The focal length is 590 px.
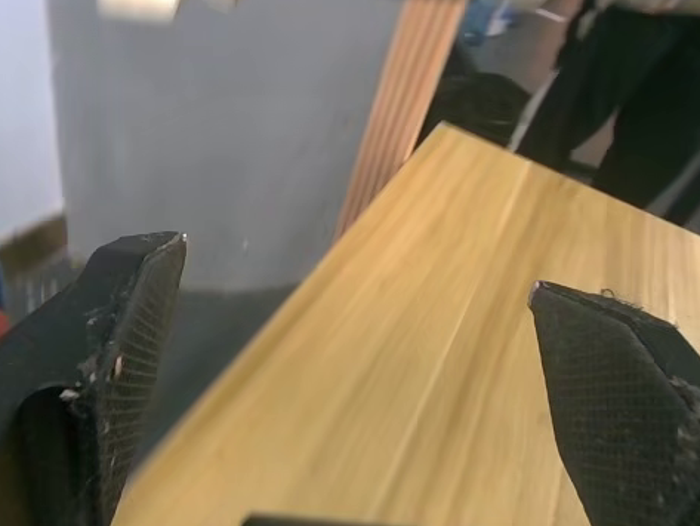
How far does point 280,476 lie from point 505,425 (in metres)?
0.121

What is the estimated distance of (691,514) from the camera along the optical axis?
6.5 cm

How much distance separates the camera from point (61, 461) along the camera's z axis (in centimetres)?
6.2

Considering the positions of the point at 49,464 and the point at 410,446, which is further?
the point at 410,446

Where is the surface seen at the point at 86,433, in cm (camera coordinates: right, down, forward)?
(-2.8, 1.8, 6.0)

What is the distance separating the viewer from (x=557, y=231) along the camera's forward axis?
456 mm

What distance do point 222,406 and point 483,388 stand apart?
144 millimetres

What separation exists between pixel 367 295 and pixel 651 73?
27.61 inches

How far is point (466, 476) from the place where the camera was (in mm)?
291

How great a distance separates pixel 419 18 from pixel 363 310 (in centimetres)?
24.0

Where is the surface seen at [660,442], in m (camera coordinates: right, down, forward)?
(0.036, 0.021, 0.070)

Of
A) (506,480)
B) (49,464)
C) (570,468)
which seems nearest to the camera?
(49,464)

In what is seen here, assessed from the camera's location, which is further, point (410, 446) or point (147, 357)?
point (410, 446)

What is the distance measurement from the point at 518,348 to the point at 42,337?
12.97 inches

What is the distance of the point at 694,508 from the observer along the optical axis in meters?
0.065

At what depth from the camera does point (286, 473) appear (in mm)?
284

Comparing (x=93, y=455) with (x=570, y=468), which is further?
(x=570, y=468)

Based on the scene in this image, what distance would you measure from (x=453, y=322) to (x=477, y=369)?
3.8 centimetres

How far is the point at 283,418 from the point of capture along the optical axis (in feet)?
1.008

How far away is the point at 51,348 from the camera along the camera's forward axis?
6.2cm

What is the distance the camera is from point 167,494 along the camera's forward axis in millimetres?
272

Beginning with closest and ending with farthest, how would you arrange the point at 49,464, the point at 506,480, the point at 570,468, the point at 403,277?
the point at 49,464 → the point at 570,468 → the point at 506,480 → the point at 403,277

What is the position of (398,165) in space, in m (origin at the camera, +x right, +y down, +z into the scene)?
(0.044, -0.089, 0.535)
